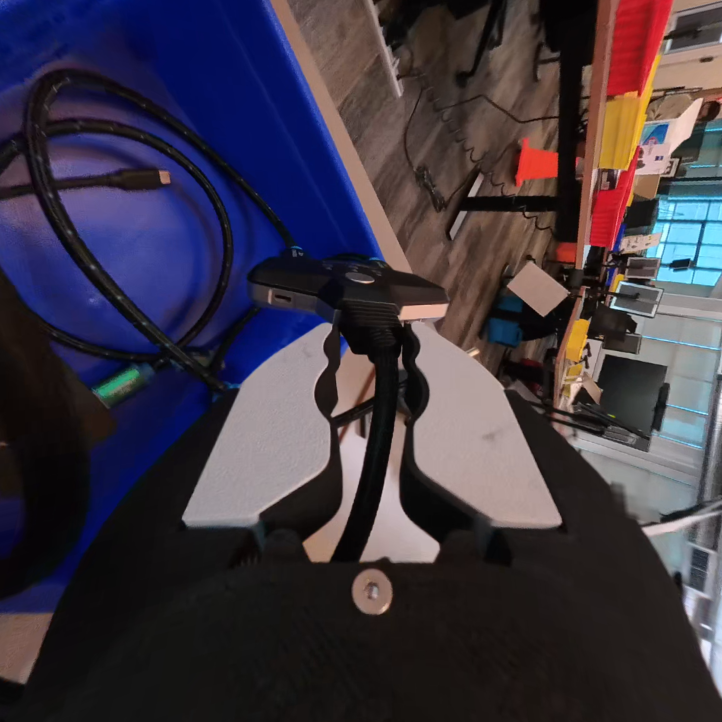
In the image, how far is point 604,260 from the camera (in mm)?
4287

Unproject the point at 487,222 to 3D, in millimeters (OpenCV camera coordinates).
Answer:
(988, -1066, 2618)

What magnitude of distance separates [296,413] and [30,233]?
207mm

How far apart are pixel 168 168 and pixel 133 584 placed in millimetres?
256

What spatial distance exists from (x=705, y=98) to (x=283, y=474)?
753.4 cm

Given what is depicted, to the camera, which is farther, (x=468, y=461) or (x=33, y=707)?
(x=468, y=461)

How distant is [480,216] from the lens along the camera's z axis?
247.7cm

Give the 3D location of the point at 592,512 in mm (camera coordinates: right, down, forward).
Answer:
(43, 28, 64)

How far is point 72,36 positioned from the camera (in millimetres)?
160

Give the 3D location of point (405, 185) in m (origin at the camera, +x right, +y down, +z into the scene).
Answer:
(0.226, -0.854, 1.656)

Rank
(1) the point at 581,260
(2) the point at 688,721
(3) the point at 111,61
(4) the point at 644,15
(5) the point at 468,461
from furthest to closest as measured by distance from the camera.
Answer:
1. (1) the point at 581,260
2. (4) the point at 644,15
3. (3) the point at 111,61
4. (5) the point at 468,461
5. (2) the point at 688,721

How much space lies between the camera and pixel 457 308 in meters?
2.574

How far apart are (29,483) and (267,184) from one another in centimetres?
21.5

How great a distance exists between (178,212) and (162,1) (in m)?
0.108

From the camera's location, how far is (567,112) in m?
1.235

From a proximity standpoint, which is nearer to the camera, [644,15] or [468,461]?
[468,461]

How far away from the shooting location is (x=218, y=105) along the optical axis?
209mm

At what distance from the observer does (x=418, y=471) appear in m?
0.072

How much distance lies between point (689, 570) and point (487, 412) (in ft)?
23.125

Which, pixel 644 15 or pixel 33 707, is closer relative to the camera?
pixel 33 707

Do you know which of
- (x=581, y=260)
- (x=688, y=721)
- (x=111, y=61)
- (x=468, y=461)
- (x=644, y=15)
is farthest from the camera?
(x=581, y=260)

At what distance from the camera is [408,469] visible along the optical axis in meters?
0.073

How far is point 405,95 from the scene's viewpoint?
1.493m
